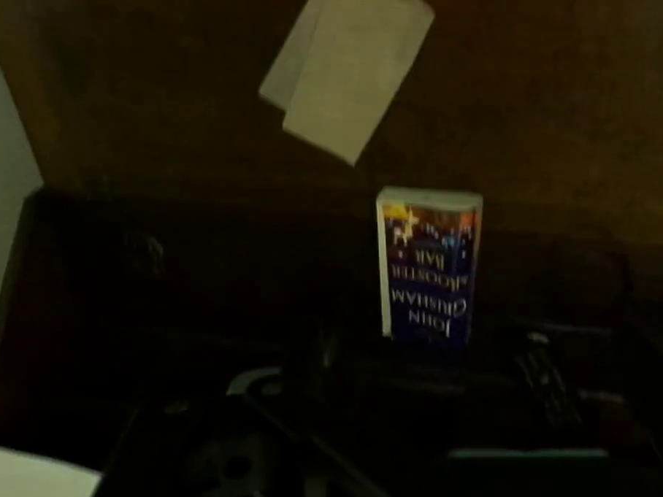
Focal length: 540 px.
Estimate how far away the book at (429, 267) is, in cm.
59.7
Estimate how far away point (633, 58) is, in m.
0.46
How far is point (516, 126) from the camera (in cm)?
51.2
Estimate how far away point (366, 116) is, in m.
0.54
